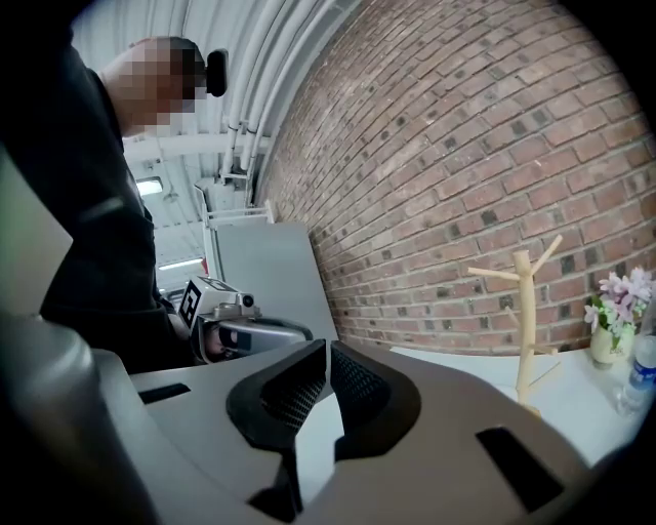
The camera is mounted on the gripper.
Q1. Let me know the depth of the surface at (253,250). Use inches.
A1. 28.2 in

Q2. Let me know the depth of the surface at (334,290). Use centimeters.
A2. 92.3 cm

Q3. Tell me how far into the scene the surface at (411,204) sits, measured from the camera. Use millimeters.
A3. 467 mm

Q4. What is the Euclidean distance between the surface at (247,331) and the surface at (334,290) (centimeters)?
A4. 79.5 cm

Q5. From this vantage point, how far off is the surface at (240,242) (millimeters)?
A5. 689 mm

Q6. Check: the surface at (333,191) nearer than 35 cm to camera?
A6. no

